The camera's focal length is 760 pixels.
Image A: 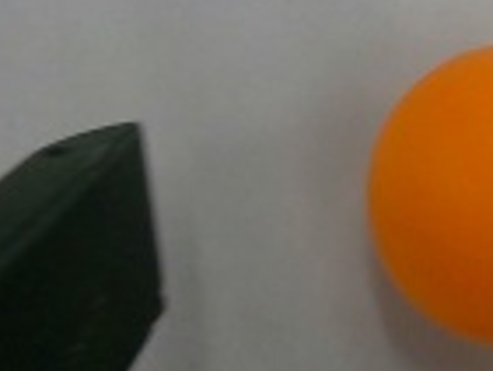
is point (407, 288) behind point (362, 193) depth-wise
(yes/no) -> no
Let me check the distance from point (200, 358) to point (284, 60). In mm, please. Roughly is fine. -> 51
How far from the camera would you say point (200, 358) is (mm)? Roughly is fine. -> 130
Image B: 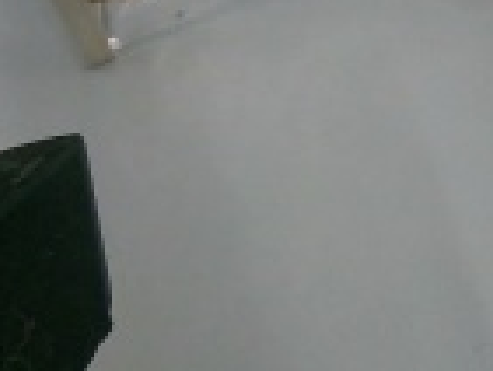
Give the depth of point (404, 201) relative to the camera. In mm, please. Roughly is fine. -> 233
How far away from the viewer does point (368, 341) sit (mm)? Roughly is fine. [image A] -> 121
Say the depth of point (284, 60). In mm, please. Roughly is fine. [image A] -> 130
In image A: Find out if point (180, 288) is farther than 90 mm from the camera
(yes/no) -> yes
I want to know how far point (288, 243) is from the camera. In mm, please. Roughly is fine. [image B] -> 236
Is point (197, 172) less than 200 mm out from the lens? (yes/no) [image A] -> yes
